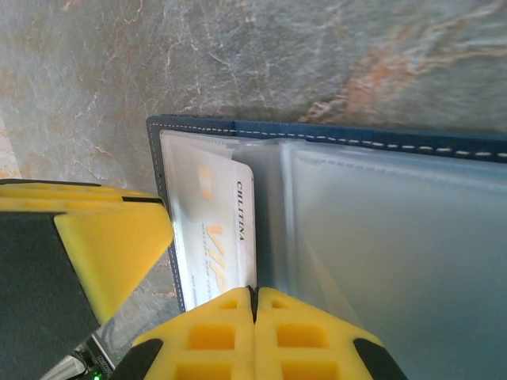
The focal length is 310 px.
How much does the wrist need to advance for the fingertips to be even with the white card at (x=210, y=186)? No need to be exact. Looks like 3 centimeters.
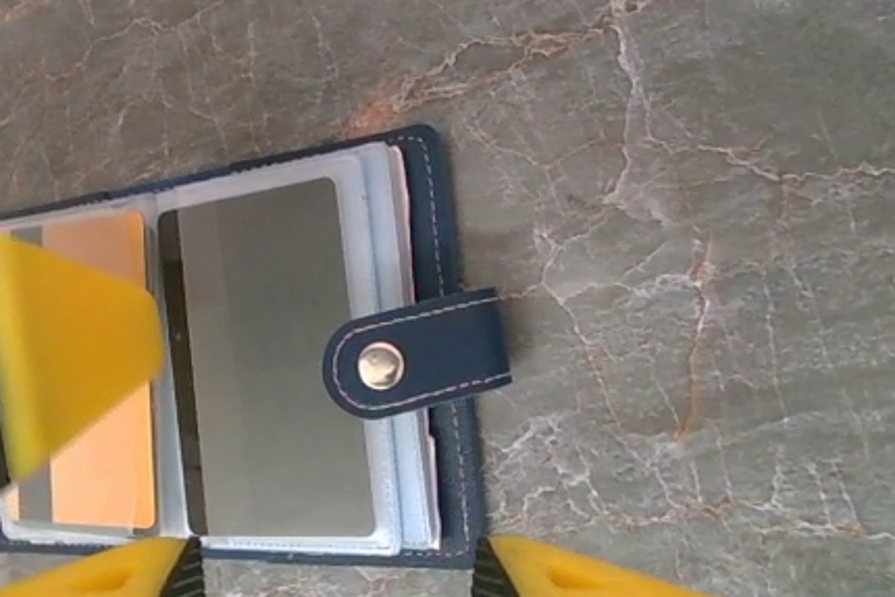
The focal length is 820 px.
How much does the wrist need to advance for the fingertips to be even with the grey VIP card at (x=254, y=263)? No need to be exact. Looks like 12 centimeters.
